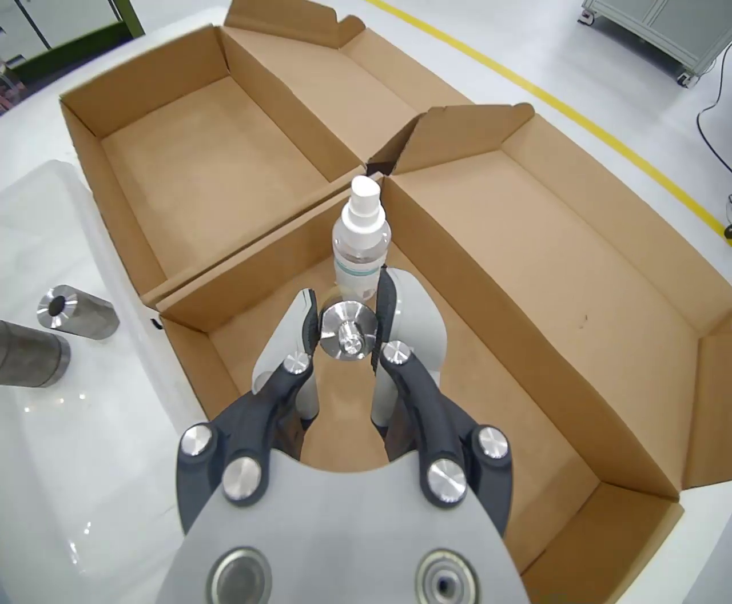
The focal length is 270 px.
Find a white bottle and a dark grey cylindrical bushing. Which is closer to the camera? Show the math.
White bottle: pixel (362, 231), depth ≈ 16.0 cm
Dark grey cylindrical bushing: pixel (67, 309), depth ≈ 21.2 cm
Depths: 16.0 < 21.2
Answer: white bottle
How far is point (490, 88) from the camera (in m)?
1.335
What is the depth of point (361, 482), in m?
0.057
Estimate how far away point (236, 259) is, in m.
0.208
